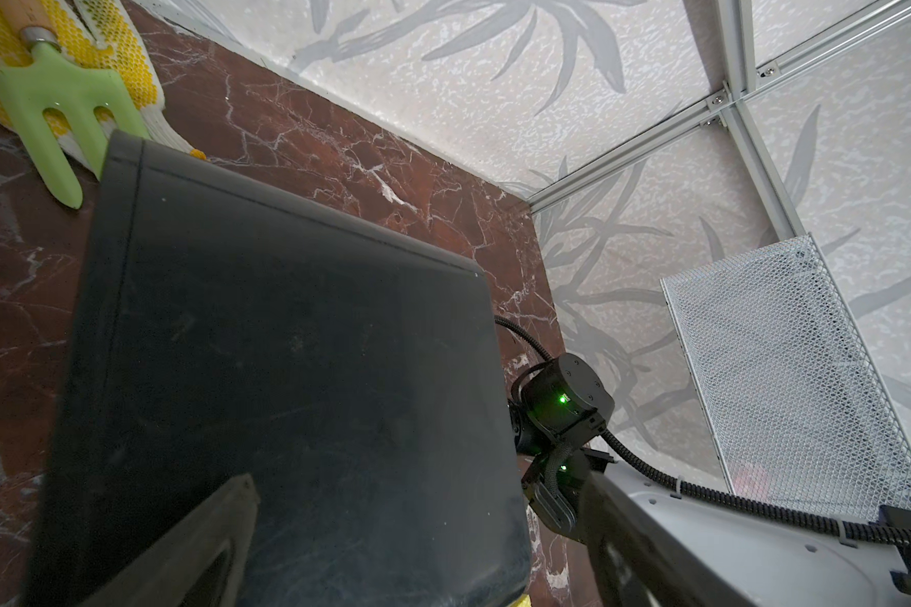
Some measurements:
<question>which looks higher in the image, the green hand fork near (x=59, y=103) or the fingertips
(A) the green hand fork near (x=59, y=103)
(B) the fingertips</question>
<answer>(A)</answer>
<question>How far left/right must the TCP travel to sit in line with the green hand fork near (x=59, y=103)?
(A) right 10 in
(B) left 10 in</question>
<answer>(B)</answer>
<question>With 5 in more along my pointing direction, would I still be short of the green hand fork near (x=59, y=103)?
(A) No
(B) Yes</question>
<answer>(B)</answer>
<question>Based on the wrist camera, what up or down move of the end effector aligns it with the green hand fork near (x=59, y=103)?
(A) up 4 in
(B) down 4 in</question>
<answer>(A)</answer>
